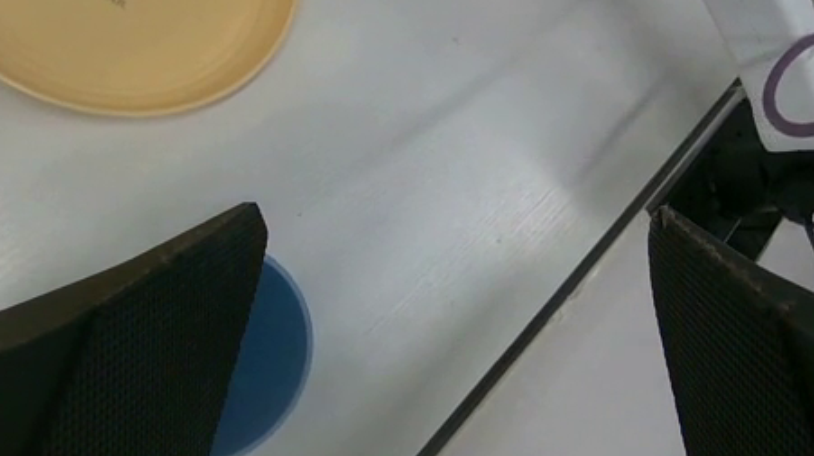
(1) Is the blue cup lost if only the left half of the frame is kept?
(A) yes
(B) no
Solution: B
(2) Imagine wiping the image blank with a sideways stroke beginning at the left border. Does the blue cup vanish ahead of the centre point?
(A) no
(B) yes
Solution: B
